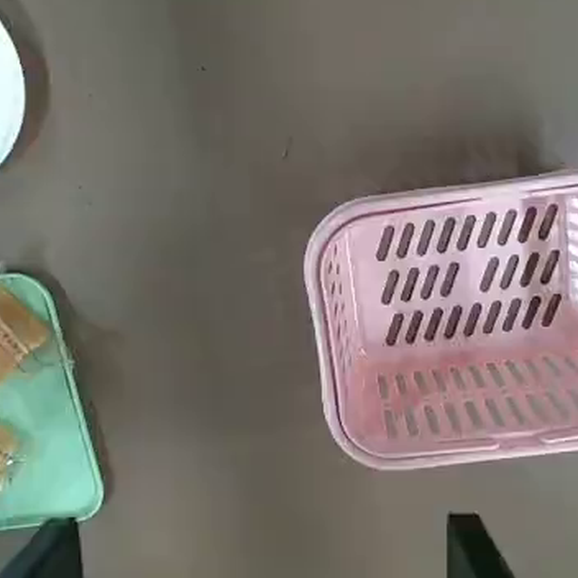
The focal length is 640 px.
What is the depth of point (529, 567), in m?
0.655
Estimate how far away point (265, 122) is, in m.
0.554
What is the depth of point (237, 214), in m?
0.577
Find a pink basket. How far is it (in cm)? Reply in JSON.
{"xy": [522, 317], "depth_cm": 58.7}
